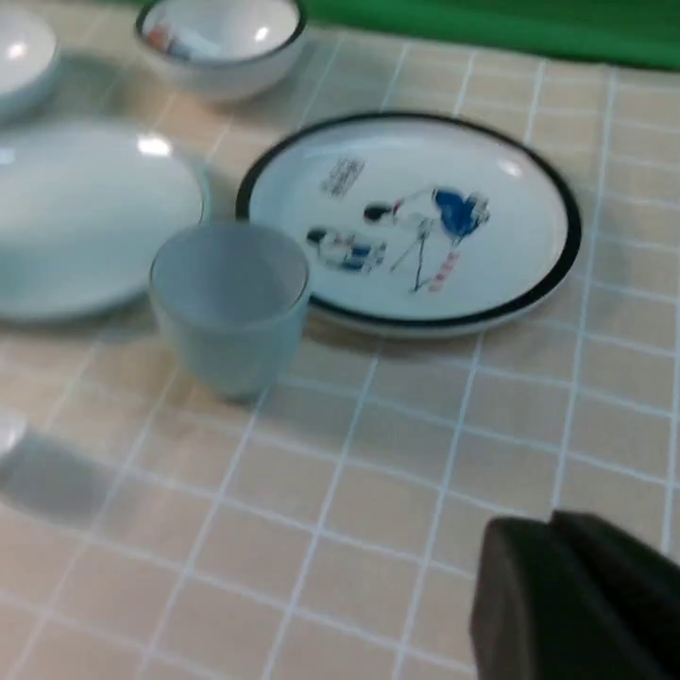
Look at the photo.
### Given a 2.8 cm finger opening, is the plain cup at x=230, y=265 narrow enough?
No

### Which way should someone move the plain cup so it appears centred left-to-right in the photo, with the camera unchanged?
Right

